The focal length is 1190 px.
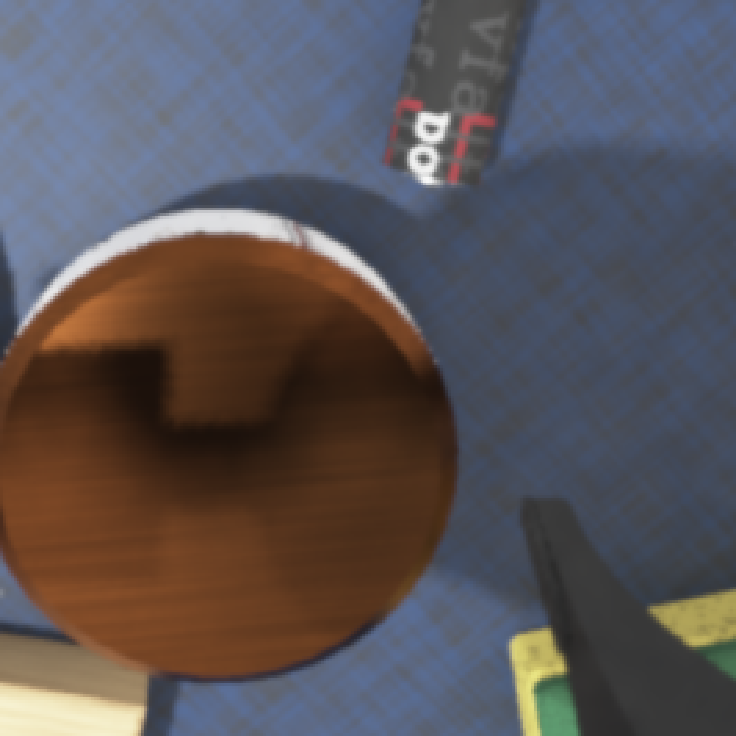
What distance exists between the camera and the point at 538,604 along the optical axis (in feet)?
0.848

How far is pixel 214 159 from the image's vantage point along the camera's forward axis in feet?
0.734

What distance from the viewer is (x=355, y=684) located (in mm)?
259

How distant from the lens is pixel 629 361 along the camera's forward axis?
0.806 feet

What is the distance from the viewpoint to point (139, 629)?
210mm

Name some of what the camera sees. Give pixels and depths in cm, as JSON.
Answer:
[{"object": "can", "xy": [217, 449], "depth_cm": 20.3}]

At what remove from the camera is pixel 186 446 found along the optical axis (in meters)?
0.202

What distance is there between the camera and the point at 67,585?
206 millimetres

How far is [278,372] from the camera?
7.89 inches
